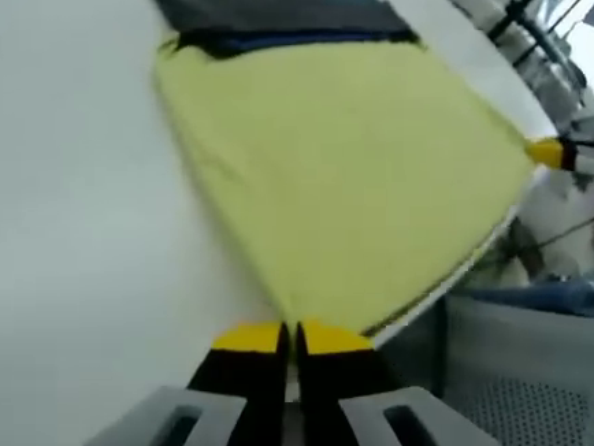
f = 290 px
Not the pixel distance, the real one: how far is the spot at pixel (392, 201) from the spot at pixel (162, 62)? Answer: 200 millimetres.
Please tell me the depth of the spot at pixel (162, 62) as seen from the camera. Answer: 183 millimetres.
Given the spot at pixel (392, 201) and the spot at pixel (275, 275), return the one closer to the camera. Answer: The spot at pixel (275, 275).
Compared with the spot at pixel (247, 346), is the spot at pixel (263, 90) closer to the camera? (Y/N) Answer: N.
How far off is the spot at pixel (86, 185) from whoever took this picture? Answer: 137 millimetres.
The spot at pixel (263, 90) and the spot at pixel (86, 185): distance? Answer: 137 millimetres.
Depth reading at the spot at pixel (285, 3)? Answer: 253 millimetres.
need distance the spot at pixel (275, 275) to the spot at pixel (285, 3) Answer: 287 millimetres.
